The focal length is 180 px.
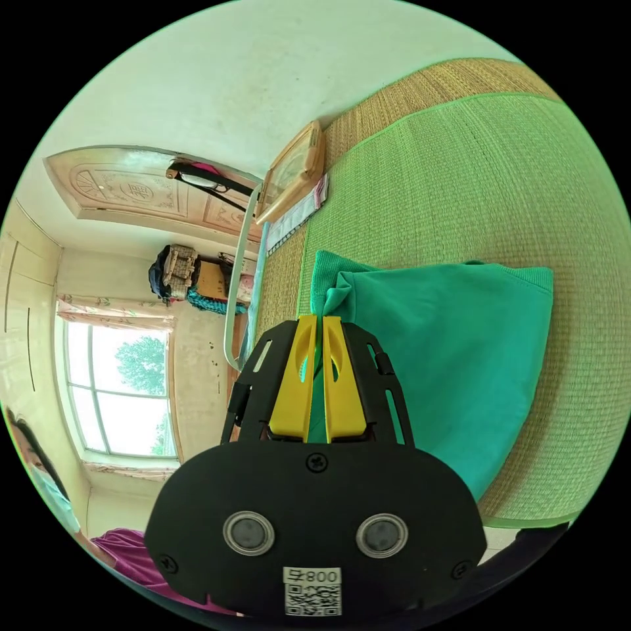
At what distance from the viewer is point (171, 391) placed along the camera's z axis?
2.21 metres

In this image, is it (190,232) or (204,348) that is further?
(204,348)

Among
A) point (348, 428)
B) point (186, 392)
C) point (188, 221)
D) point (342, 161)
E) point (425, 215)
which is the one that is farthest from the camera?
point (186, 392)

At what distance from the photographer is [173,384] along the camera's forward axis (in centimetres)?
223.5

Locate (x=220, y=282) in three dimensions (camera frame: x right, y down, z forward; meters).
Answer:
(-1.176, -0.460, 2.030)

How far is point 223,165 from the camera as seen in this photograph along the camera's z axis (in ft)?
2.27

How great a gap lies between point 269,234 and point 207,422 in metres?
3.20

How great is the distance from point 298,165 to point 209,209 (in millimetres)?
1122

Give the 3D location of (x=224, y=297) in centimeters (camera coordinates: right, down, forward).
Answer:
(-113.6, -28.7, 207.4)

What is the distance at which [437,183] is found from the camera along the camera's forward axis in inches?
8.50

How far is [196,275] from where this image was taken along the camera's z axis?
178.4 centimetres

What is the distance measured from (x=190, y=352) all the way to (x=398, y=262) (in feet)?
9.83

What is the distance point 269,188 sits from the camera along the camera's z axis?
66.4cm

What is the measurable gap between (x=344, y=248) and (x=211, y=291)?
2.07 m

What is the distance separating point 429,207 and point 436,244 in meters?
0.07

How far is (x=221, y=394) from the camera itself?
2.66 meters

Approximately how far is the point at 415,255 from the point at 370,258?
8.9cm

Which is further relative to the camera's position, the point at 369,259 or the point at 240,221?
the point at 240,221

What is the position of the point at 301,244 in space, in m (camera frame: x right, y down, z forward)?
(-0.048, -0.227, 0.522)

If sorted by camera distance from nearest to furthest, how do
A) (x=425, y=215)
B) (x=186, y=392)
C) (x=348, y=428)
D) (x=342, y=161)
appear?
(x=348, y=428) → (x=425, y=215) → (x=342, y=161) → (x=186, y=392)

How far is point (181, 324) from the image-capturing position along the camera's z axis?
7.441 feet

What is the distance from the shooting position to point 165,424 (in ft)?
7.10

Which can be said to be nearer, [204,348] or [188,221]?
[188,221]
